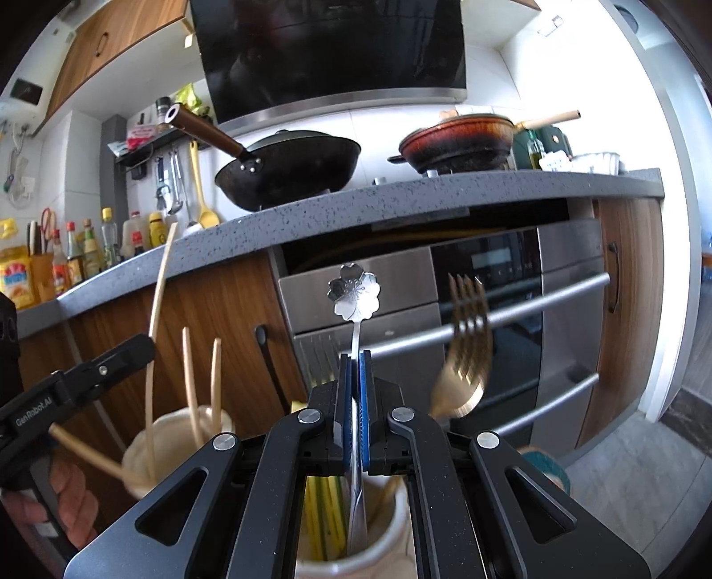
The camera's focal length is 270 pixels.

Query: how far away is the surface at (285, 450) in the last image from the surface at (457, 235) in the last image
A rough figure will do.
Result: 418 millimetres
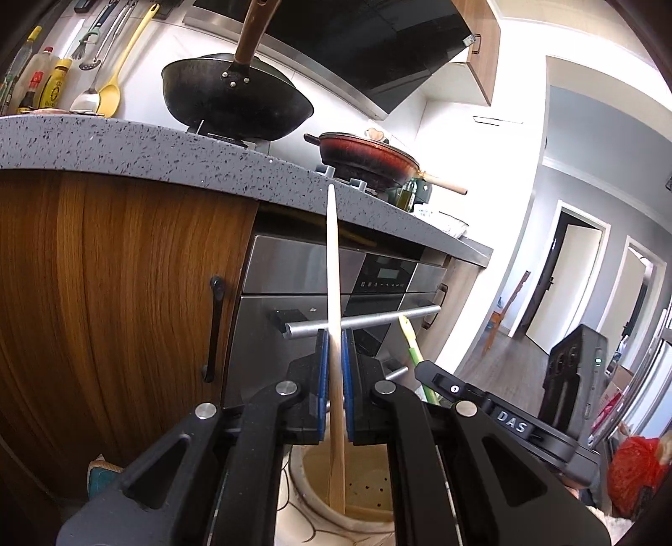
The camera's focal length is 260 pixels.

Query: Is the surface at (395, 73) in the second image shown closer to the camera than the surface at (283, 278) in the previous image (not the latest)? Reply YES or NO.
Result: NO
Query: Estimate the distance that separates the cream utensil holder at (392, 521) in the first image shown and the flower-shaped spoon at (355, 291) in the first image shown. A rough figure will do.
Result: 114 millimetres
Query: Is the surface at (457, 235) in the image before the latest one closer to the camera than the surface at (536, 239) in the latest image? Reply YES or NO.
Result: YES
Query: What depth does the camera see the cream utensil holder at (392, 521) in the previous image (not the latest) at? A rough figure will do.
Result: 91 millimetres
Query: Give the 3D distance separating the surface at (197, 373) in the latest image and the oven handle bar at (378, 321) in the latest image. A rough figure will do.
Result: 309 millimetres
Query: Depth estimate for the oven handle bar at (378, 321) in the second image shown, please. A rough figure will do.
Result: 450 millimetres
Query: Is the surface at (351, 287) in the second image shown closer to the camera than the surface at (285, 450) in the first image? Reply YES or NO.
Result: NO
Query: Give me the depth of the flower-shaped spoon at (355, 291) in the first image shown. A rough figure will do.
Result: 138 millimetres
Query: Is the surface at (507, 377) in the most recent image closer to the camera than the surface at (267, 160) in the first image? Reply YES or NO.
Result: NO
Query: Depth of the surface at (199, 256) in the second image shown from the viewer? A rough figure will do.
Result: 241 millimetres
